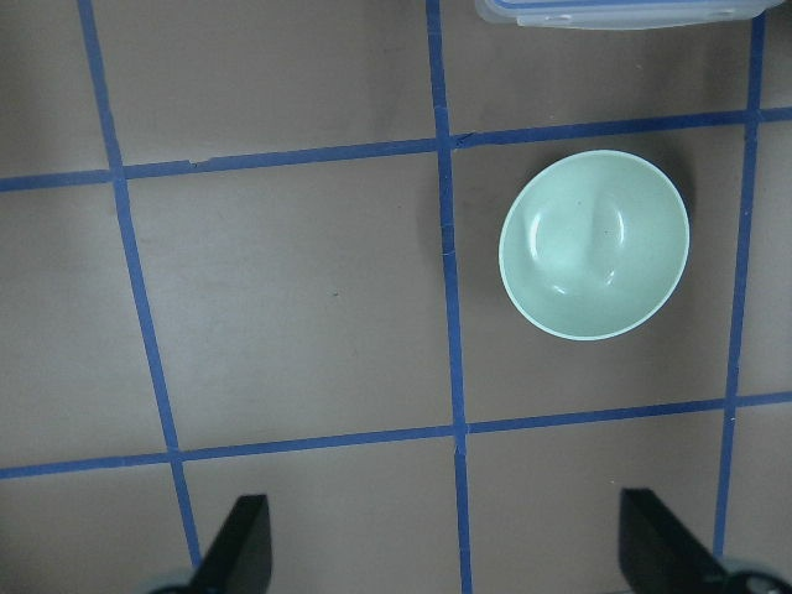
Calculate the gripper-frame translation, excluding approach, that aligns the gripper with the green bowl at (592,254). Give it in centimetres. Use a full sentence. Answer: To point right at the green bowl, I need to shift 14 cm right and 6 cm up.
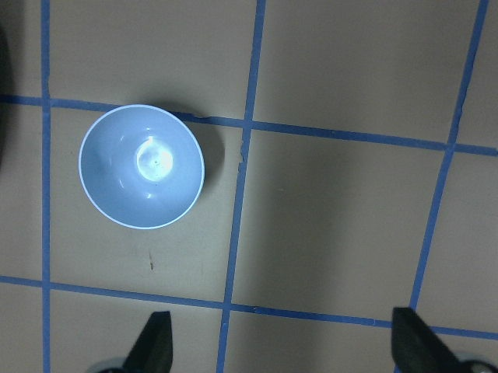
Calculate the gripper-frame translation, excluding approach, that aligns the gripper with the blue bowl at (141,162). Give it in centimetres. Use a full sentence. Answer: To point right at the blue bowl, I need to shift 15 cm left and 6 cm up.
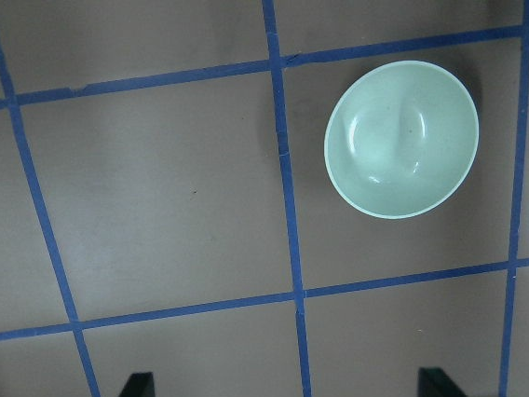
Calculate the gripper-frame translation, excluding approach, that aligns the gripper with the green bowl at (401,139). Give it in centimetres. Use a full sentence. Answer: To point right at the green bowl, I need to shift 13 cm right and 11 cm up.
